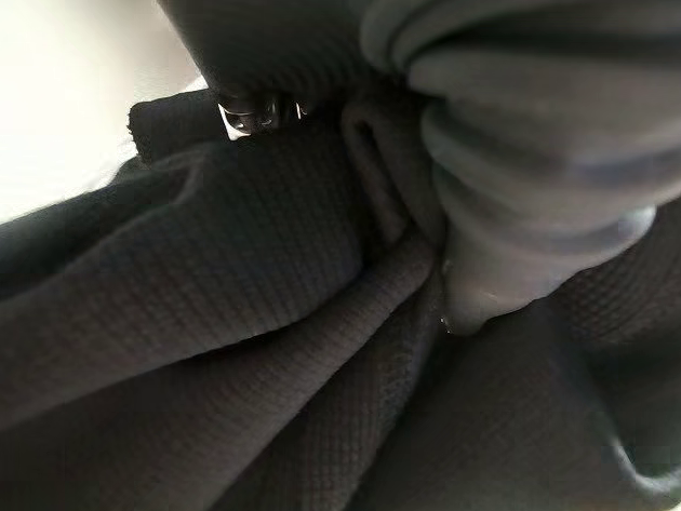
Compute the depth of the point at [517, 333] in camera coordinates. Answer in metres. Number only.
0.07
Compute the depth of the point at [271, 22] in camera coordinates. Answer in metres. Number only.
0.07
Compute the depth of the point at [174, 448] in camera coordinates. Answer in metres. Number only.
0.06
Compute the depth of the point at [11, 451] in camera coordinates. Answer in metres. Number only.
0.06
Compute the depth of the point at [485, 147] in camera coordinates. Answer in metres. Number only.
0.06
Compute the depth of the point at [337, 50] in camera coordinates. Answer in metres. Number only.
0.07
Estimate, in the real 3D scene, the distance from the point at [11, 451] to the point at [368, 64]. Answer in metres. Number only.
0.10
